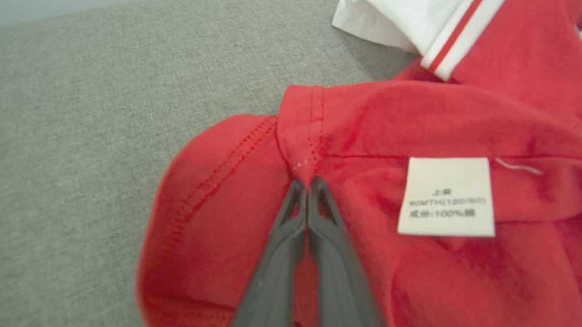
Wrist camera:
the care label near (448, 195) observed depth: 8.6 cm
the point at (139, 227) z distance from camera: 10.5 cm
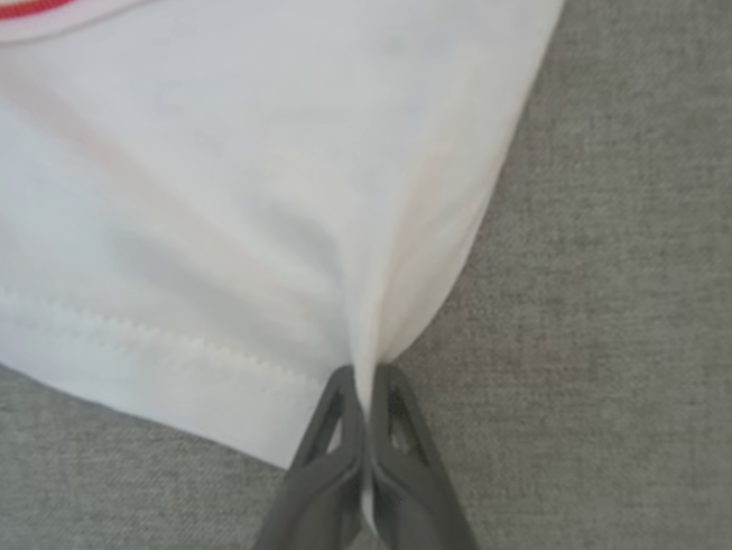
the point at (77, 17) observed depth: 10.0 cm
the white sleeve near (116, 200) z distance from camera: 9.5 cm
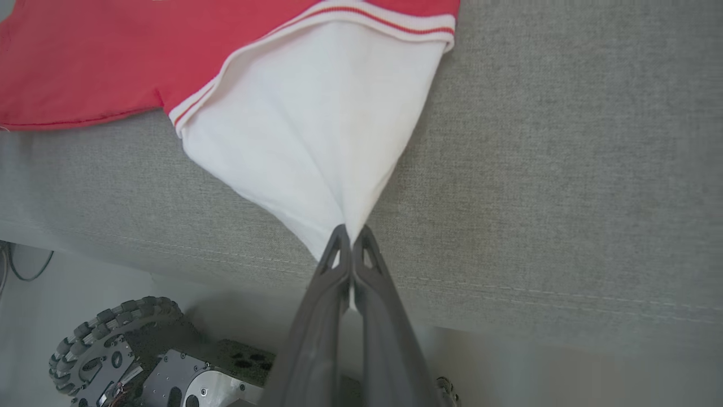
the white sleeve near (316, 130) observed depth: 12.8 cm
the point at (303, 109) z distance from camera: 13.1 cm
